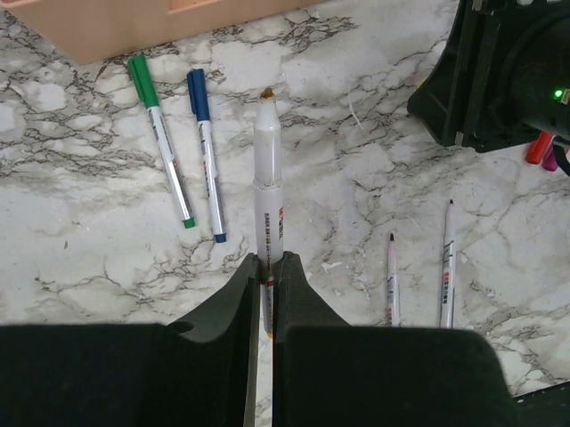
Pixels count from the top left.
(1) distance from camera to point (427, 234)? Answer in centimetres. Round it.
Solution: Approximately 32 cm.
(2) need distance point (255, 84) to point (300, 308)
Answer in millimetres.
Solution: About 245 mm apart.
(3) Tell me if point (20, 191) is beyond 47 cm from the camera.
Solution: no
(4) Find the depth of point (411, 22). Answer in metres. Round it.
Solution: I'd estimate 0.30 m.
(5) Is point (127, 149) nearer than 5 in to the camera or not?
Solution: no
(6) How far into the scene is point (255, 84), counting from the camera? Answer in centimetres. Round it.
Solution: Roughly 29 cm from the viewpoint.
